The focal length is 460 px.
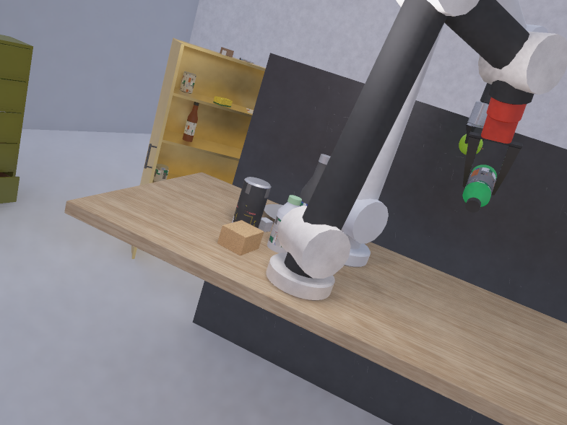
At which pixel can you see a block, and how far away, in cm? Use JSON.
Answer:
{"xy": [265, 224], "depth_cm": 112.7}

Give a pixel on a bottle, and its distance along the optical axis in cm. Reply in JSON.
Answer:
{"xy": [479, 187], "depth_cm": 99.3}

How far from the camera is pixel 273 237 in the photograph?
3.411ft

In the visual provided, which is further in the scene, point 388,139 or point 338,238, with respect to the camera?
point 388,139

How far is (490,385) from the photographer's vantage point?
78.1cm

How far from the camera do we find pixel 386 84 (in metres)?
0.787

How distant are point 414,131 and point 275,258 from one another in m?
0.834

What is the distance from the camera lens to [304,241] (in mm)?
832

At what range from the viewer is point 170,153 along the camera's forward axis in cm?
286.6

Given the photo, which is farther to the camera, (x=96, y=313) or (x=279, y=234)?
(x=96, y=313)

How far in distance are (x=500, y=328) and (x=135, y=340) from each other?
1.288m

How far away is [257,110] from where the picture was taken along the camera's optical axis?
1688 mm

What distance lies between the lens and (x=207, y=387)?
162.6 centimetres

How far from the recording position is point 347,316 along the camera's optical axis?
33.70 inches

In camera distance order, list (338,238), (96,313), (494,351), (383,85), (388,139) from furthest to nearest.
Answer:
(96,313) > (388,139) > (494,351) > (338,238) > (383,85)

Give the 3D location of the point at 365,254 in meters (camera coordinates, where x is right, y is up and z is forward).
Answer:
(0.200, -0.101, 1.109)

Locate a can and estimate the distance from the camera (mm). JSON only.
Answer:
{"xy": [252, 201], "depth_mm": 1071}

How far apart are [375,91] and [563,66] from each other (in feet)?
1.167

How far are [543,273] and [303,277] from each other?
0.995 m

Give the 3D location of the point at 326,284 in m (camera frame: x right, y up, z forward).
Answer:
(0.083, -0.138, 0.875)

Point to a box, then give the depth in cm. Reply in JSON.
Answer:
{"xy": [240, 237], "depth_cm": 95.5}
